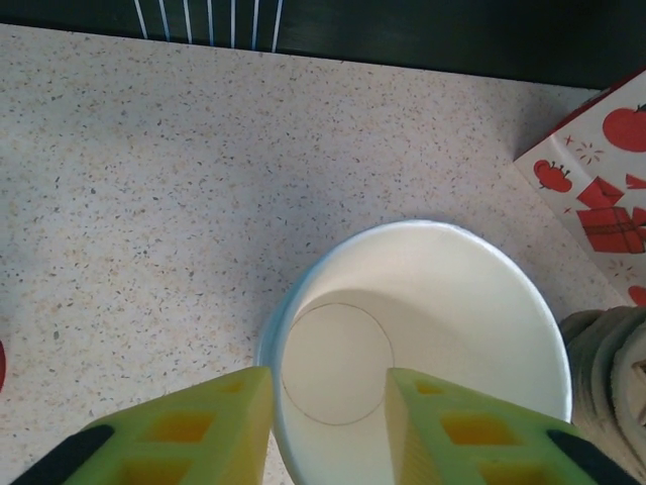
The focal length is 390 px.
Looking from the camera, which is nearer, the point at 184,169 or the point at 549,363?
the point at 549,363

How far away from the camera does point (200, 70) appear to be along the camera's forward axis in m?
0.339

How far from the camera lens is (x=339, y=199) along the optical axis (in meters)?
0.335

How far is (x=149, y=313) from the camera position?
279mm

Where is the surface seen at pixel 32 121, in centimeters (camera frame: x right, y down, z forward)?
(-22.1, -9.2, 29.6)

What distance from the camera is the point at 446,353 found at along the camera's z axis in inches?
6.36

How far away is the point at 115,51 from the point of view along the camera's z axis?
32.6cm

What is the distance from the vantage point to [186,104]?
32.8cm

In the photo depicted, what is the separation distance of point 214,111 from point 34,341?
215 mm

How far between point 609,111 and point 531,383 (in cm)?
26.4

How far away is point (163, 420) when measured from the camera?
0.067m

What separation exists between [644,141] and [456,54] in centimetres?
17.8

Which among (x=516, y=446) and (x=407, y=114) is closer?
(x=516, y=446)

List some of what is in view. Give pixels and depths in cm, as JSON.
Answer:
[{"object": "top cup", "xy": [444, 303], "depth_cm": 15.2}]

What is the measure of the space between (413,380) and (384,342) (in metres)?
0.130

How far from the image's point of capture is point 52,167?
290 millimetres

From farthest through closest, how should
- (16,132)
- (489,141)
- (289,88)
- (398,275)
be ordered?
1. (489,141)
2. (289,88)
3. (16,132)
4. (398,275)

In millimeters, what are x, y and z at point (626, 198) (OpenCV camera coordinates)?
(246, -35, 315)
